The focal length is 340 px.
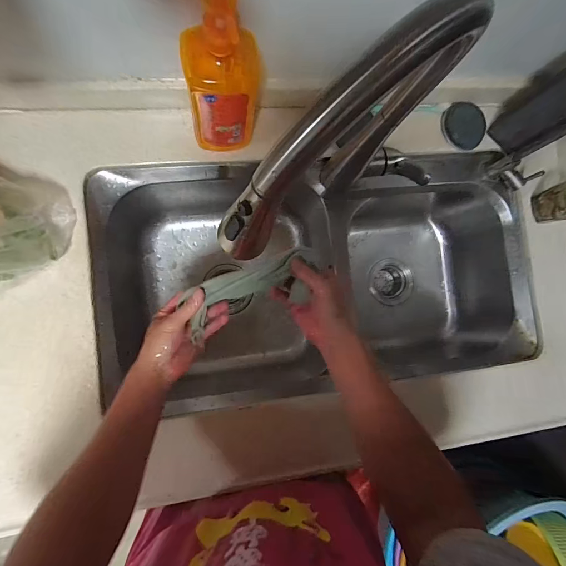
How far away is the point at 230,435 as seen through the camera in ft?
1.72

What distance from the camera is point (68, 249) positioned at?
501mm

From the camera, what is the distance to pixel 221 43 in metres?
0.35

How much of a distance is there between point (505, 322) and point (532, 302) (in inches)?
2.47

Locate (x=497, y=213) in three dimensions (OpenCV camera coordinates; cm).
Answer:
(42.4, -13.7, 67.2)

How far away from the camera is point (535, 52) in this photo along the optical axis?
0.59 metres

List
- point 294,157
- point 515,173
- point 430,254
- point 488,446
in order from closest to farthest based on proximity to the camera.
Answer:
point 294,157 → point 515,173 → point 430,254 → point 488,446

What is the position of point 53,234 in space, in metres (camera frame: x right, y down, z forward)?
(-0.328, -0.069, 0.486)

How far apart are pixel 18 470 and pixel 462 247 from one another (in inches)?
35.01

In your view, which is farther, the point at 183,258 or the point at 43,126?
the point at 183,258

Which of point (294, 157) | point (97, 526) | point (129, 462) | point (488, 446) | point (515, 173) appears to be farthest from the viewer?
point (488, 446)

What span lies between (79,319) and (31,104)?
0.32 metres

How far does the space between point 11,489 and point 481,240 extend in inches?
35.90

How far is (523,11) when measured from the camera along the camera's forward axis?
0.60m

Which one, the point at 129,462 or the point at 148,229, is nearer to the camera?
the point at 129,462

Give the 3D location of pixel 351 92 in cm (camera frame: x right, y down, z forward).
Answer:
(3.9, -10.8, 19.3)

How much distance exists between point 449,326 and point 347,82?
733mm

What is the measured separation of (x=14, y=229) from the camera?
450 millimetres

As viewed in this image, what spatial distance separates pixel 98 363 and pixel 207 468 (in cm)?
22.9

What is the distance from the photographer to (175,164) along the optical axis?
55.5 centimetres

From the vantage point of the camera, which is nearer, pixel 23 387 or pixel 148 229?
pixel 23 387

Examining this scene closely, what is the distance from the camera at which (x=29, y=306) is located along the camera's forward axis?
49.3 cm

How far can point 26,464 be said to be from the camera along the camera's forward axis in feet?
1.56
